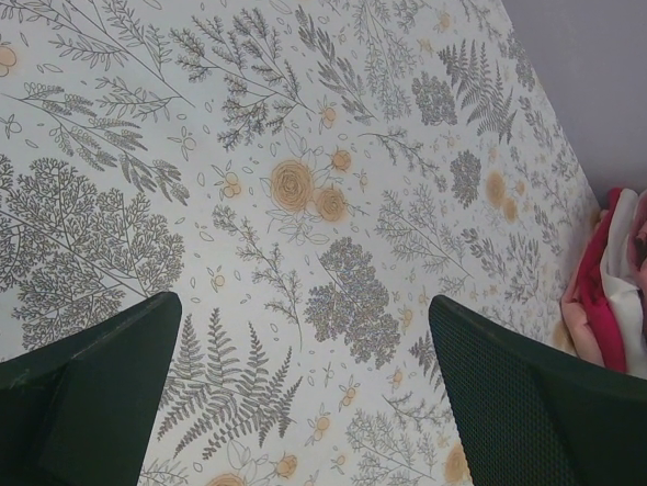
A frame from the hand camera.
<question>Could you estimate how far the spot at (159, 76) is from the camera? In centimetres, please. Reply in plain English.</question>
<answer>The depth of the spot at (159, 76) is 26.8 cm.</answer>
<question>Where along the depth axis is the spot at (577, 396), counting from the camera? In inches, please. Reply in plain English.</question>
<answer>In this image, the depth of the spot at (577, 396) is roughly 2.8 in.</answer>
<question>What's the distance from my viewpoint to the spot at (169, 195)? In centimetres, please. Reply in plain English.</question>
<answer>The depth of the spot at (169, 195) is 27.3 cm.</answer>
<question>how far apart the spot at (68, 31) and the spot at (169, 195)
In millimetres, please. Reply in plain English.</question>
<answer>The straight-line distance between the spot at (68, 31) and the spot at (169, 195) is 106 mm.</answer>
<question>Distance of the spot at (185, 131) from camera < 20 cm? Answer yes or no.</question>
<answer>no</answer>
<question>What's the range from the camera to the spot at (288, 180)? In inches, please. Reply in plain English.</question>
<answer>The spot at (288, 180) appears at a camera distance of 13.0 in.</answer>
